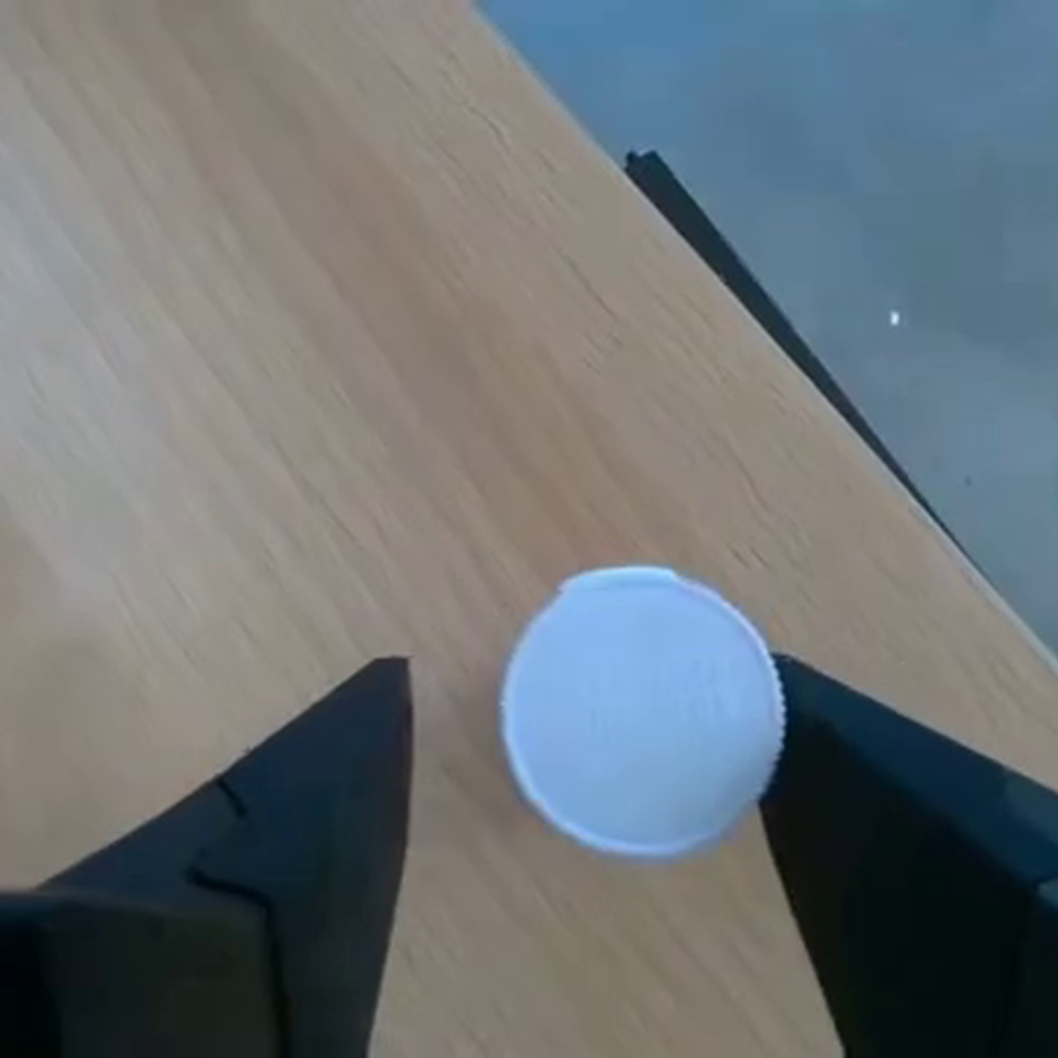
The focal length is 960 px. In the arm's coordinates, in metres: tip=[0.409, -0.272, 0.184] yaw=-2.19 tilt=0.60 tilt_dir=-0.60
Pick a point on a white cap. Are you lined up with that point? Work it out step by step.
White cap: pixel (645, 706)
Spot straight below the gripper: (597, 692)
Error right in the picture: about 0.002 m
Error up in the picture: about -0.003 m
Picture right, in the arm's axes = (cos(yaw), sin(yaw)) = (cos(-2.19), sin(-2.19)) = (-0.580, -0.814)
Picture up, in the arm's axes = (-sin(yaw), cos(yaw)) = (0.814, -0.580)
Move = error right * picture right + error up * picture up = 0.002 * (-0.580, -0.814) + (-0.003) * (0.814, -0.580) = (-0.004, 0.000) m
Target = tip + move = (0.409, -0.272) + (-0.004, 0.000) = (0.405, -0.272) m
Length of the move = sqrt((-0.004)^2 + 0.000^2) = 0.004 m
Lined up (within 0.02 m)? 0.004 < 0.02, so yes
